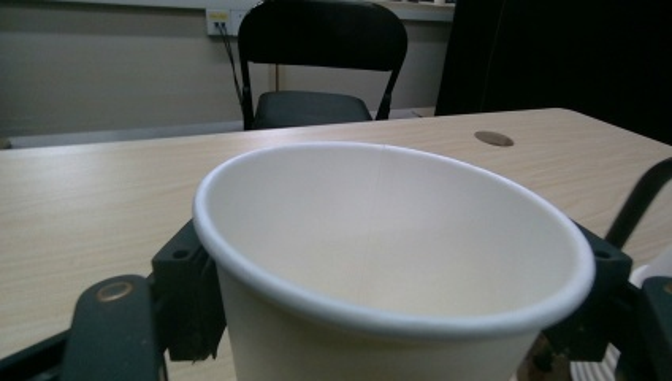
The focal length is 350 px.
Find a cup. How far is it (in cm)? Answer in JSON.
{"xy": [392, 262], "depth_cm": 10.3}
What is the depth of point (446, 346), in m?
0.045
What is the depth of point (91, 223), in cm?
24.1
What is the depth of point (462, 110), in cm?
151.1
